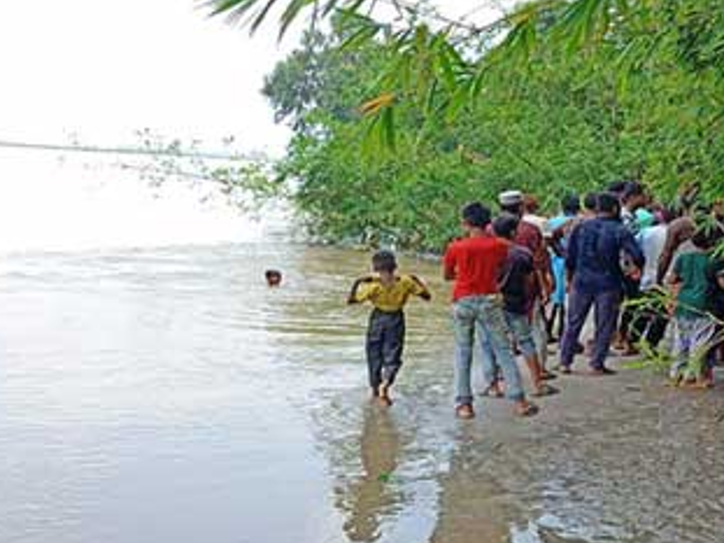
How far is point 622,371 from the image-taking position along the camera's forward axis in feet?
31.3

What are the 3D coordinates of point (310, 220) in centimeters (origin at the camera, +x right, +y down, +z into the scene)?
(-113, -116, 2611)

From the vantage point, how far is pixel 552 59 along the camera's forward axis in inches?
100

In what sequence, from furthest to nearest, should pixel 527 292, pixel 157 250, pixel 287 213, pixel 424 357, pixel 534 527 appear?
pixel 287 213, pixel 157 250, pixel 424 357, pixel 527 292, pixel 534 527

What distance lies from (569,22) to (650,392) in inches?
273

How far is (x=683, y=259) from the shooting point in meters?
8.15

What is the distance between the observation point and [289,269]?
20.3 meters

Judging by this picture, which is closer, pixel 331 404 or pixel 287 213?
pixel 331 404

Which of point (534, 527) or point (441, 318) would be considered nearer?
point (534, 527)

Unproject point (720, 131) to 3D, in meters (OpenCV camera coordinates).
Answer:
(1.92, -0.75, 5.96)

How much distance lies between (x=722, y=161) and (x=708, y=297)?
222 centimetres

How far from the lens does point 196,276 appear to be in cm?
1862

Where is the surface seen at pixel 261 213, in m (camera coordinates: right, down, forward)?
(-2.47, -1.46, 29.20)

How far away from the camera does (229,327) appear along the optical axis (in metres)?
13.0

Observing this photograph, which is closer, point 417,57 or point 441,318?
point 417,57

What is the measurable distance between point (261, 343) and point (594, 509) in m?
6.36

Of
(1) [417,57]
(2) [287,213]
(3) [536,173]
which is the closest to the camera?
(1) [417,57]

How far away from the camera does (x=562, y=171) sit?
17240 mm

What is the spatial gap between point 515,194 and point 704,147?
2.76 meters

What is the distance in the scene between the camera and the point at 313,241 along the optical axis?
26.2 m

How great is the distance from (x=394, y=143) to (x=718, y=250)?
3.21m

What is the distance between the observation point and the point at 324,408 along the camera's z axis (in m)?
8.55

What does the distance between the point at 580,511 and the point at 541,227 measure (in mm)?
4655
